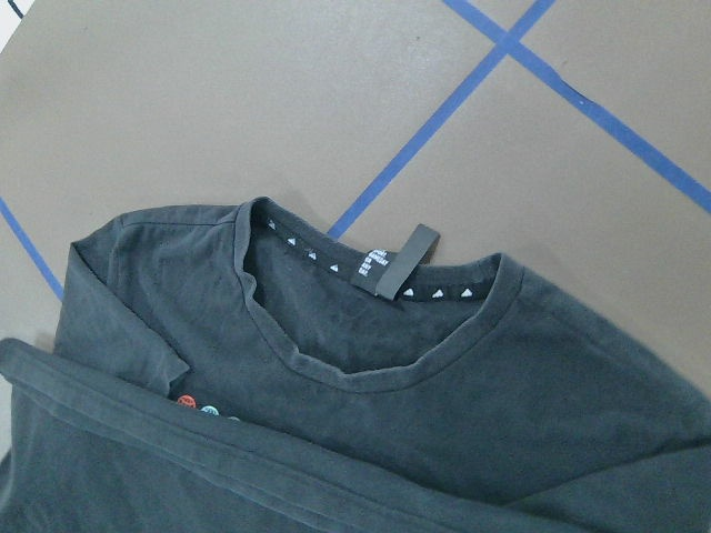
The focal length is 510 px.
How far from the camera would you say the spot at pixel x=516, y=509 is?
The depth is 0.302m.
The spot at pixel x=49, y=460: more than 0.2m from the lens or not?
Yes
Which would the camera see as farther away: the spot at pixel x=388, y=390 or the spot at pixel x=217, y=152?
The spot at pixel x=217, y=152 lies farther out.
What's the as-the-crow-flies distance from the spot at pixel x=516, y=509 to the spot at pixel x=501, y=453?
Roughly 0.031m.
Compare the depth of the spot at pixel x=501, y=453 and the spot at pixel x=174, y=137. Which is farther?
The spot at pixel x=174, y=137, it's more distant.
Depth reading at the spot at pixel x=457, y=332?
It's about 0.320m away.
